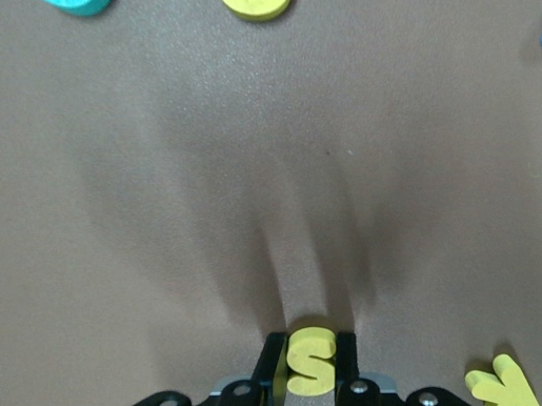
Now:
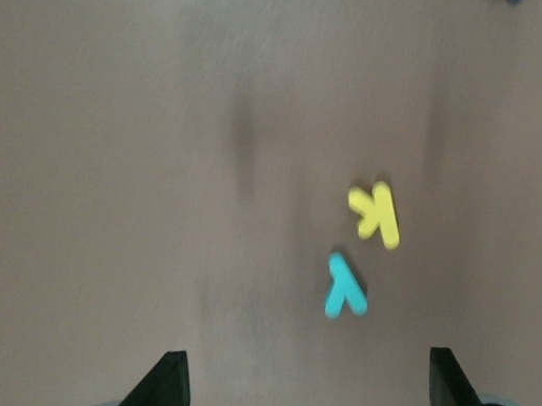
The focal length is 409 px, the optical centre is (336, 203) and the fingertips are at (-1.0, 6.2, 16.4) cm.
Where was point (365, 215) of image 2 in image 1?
[496, 401]
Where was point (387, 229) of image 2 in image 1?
out of view
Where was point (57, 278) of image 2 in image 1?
out of view
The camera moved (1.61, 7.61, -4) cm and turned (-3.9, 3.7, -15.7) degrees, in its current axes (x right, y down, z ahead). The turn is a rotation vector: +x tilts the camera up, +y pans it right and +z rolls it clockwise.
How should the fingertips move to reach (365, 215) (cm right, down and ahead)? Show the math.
Match in image 1: (496, 401)
Lens distortion: small
With the camera's turn undone = (496, 401) rotated by (3.9, -3.7, 15.7) degrees = (410, 395)
Disparity in y = 395 − 215 = 180 px
Pixels from centre = 395 − 203 = 192 px
Depth = (focal length × move down − pixels from centre × move ahead) ÷ disparity = (409 × 7.61 − 192 × (-4)) ÷ 180 = (3112.49 − (-768)) ÷ 180 = 3880.49 ÷ 180 = 21.6 cm
Right of the camera = (x − centre x) × depth ÷ focal length = (365 − 336) × 21.6 ÷ 409 = 1.5 cm
Down from the camera = (y − centre y) × depth ÷ focal length = (215 − 203) × 21.6 ÷ 409 = 0.6 cm
From the fingertips = (right, down, depth) − fingertips = (1.5, 0.6, 21.6) − (-1.0, 6.2, 16.4) = (2.5, -5.6, 5.2) cm
Between the fingers? no
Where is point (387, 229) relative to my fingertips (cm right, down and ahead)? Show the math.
Match in image 1: out of view, so can't triangulate
Depth by eye ≈ 21.6 cm
Right of the camera = (x − centre x) × depth ÷ focal length = (387 − 336) × 21.6 ÷ 409 = 2.7 cm
Down from the camera = (y − centre y) × depth ÷ focal length = (229 − 203) × 21.6 ÷ 409 = 1.4 cm
From the fingertips = (right, down, depth) − fingertips = (2.7, 1.4, 21.6) − (-1.0, 6.2, 16.4) = (3.7, -4.8, 5.2) cm
Between the fingers? no
